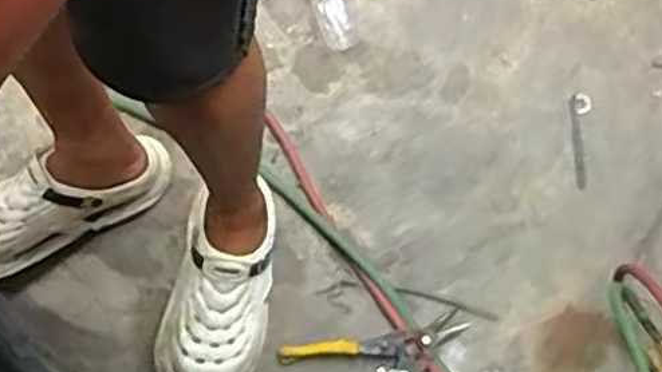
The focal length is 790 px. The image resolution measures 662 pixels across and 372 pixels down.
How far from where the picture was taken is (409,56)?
118.7cm

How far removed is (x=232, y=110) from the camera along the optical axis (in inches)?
29.66

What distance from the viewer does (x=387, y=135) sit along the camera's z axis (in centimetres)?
115.1

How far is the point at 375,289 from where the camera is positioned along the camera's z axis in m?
1.07

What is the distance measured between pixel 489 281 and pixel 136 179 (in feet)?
1.64

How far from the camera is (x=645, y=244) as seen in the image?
3.643 ft

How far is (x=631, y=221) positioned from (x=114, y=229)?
0.73 m

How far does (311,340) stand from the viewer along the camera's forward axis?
107.1cm

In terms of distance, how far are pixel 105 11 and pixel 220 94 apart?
0.15m

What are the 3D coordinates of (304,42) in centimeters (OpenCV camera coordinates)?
(-4.2, -22.4, 119.3)

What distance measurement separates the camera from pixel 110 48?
627 millimetres

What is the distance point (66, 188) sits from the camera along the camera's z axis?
3.291ft

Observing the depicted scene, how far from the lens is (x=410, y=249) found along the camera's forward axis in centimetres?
108.8

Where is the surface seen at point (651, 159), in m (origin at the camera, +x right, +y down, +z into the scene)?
(0.454, -0.041, 1.142)

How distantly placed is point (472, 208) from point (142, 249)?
1.514 feet

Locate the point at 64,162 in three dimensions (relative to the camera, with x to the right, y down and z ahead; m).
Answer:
(-0.347, -0.032, 1.010)
